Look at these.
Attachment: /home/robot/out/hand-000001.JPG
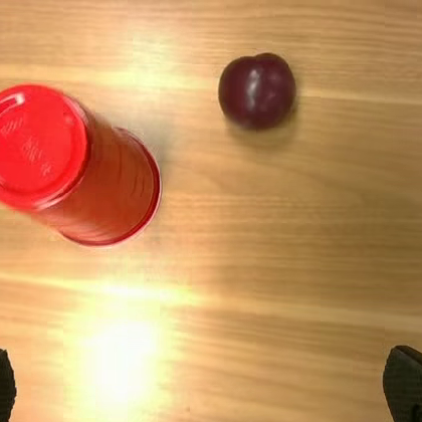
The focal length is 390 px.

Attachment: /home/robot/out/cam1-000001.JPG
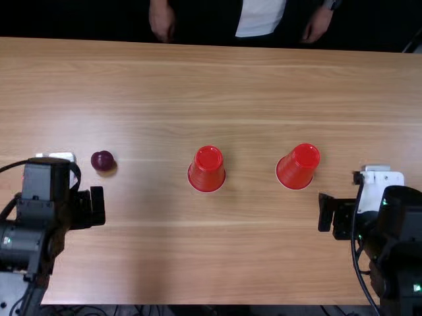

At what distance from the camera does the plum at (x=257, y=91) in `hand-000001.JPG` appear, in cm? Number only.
25.6
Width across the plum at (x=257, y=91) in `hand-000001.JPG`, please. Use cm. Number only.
5.2
